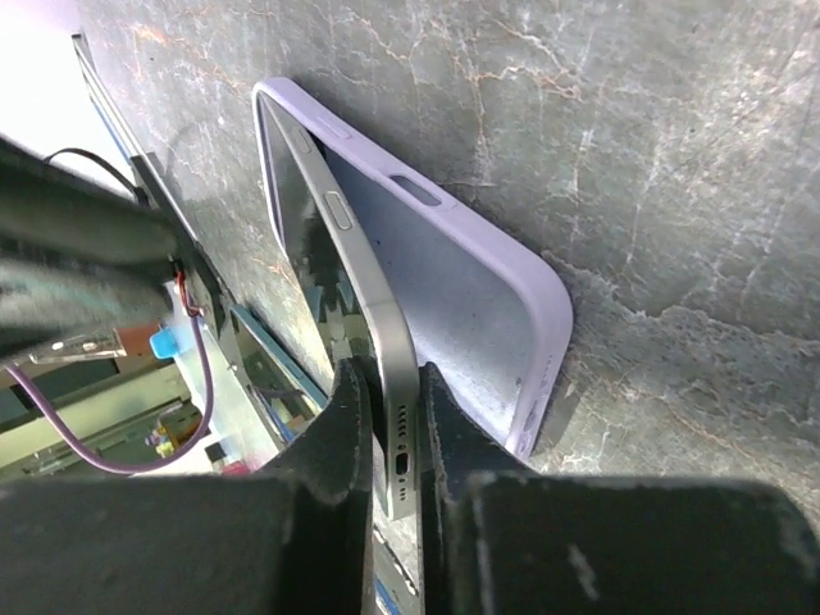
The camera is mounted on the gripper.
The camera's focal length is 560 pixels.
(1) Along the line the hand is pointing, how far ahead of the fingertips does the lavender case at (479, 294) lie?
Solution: Approximately 0.7 cm.
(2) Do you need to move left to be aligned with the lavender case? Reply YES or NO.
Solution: NO.
